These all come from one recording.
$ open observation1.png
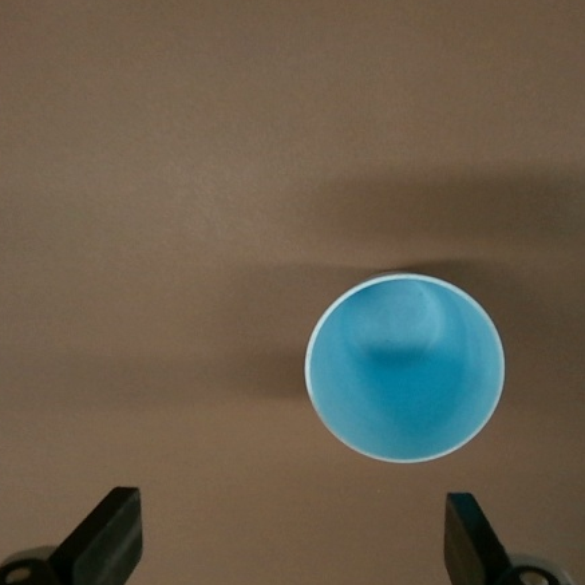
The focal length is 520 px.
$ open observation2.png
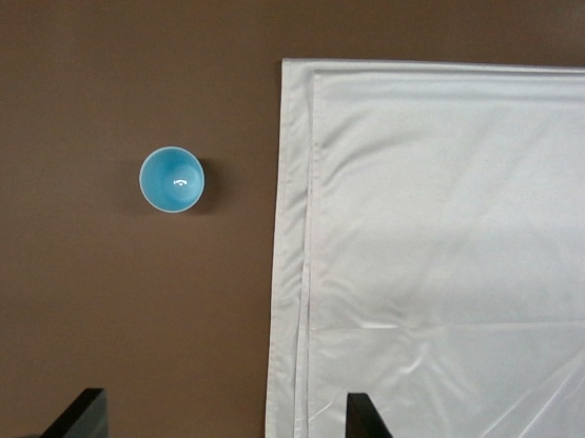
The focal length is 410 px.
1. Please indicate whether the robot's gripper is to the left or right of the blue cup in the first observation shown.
left
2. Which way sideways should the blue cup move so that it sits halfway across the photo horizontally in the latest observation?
right
